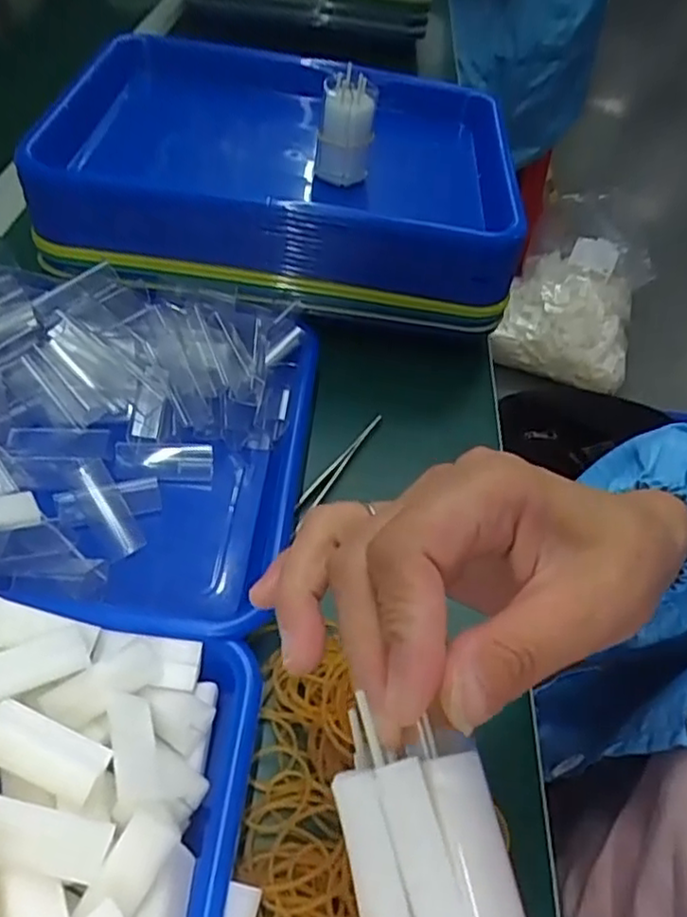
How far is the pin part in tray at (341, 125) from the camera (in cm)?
48.7
